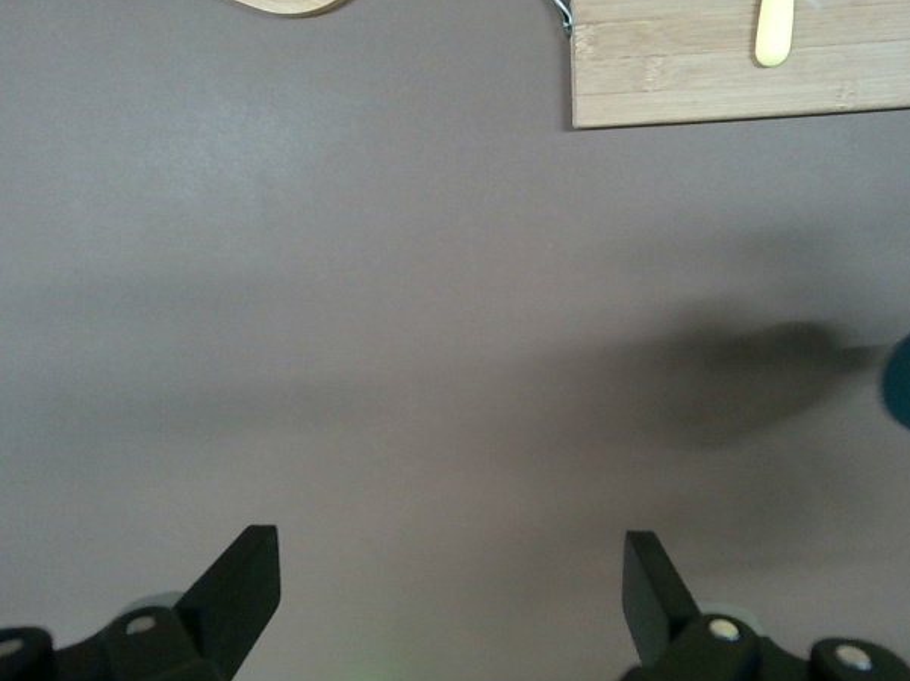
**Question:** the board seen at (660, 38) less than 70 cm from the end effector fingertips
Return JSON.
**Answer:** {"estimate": true}

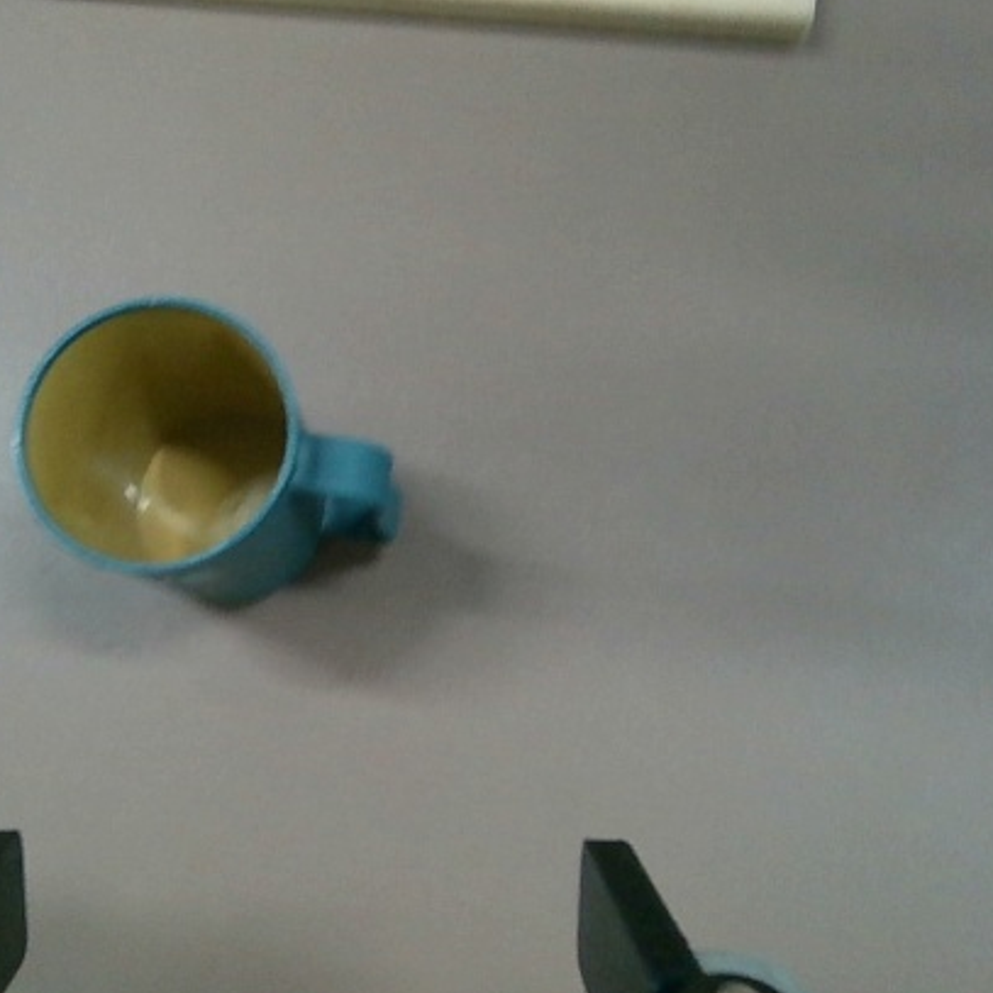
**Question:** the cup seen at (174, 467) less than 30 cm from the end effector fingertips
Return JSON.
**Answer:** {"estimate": true}

